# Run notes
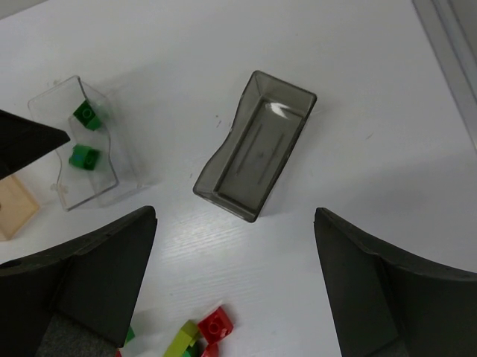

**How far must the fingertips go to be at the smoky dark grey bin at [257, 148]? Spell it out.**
twenty-five centimetres

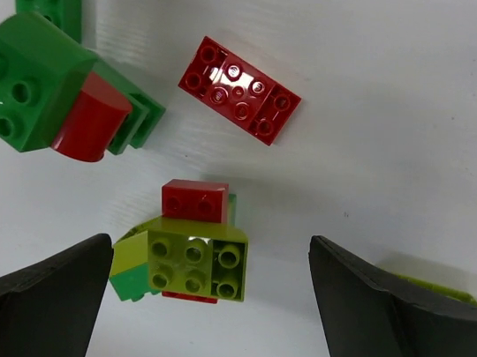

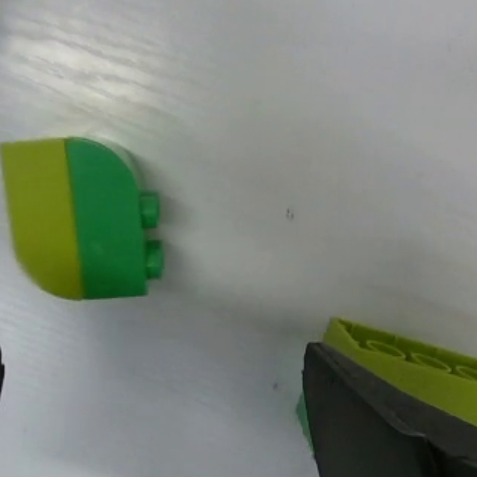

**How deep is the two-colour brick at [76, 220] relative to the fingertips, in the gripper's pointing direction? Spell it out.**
four centimetres

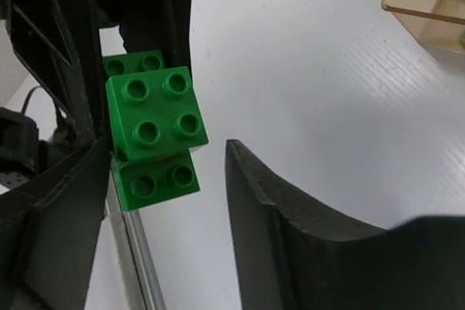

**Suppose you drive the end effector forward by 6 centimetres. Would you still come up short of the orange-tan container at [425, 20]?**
yes

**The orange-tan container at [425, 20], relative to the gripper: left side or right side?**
right

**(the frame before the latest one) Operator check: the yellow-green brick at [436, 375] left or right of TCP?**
right

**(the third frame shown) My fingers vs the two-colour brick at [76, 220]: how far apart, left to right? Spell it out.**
left: two centimetres

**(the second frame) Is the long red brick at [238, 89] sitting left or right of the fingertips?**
right

